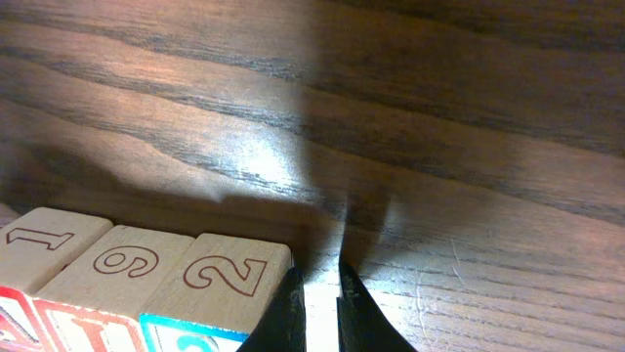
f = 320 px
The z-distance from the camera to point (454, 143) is 2.8 inches.
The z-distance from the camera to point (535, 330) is 3.6 inches.
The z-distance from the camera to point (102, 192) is 3.9 inches.
